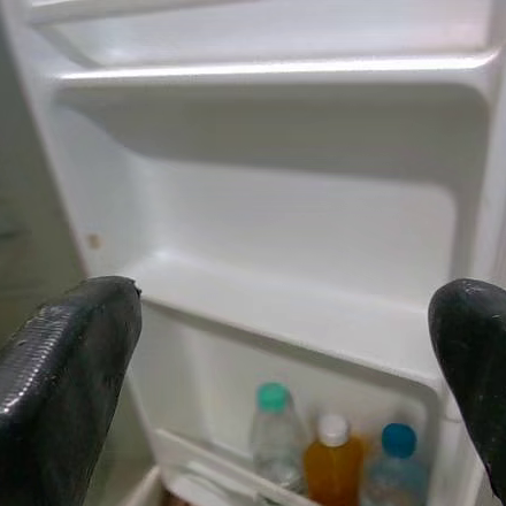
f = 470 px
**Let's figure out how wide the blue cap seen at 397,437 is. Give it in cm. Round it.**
about 3 centimeters

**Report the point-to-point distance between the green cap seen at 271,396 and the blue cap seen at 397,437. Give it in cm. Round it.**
about 16 centimeters

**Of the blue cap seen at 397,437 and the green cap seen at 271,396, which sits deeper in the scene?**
the green cap

